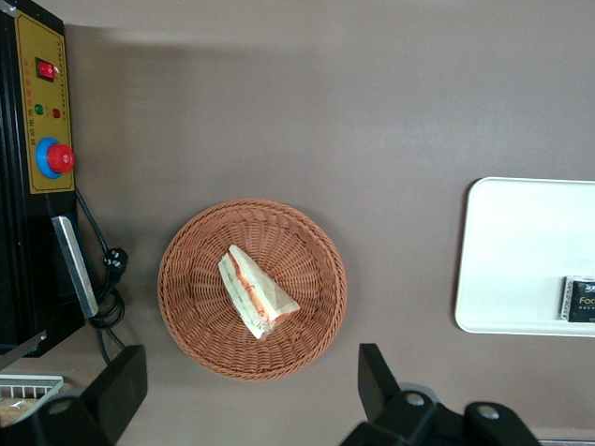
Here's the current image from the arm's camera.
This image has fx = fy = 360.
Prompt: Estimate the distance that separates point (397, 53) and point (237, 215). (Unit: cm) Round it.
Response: 35 cm.

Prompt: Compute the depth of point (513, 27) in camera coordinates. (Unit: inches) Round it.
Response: 22 in.

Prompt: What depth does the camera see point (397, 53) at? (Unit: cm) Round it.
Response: 56 cm.

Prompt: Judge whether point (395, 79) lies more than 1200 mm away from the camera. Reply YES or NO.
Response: NO.

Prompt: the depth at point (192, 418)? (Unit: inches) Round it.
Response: 26 in.

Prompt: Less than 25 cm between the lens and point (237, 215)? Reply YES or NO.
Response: NO.

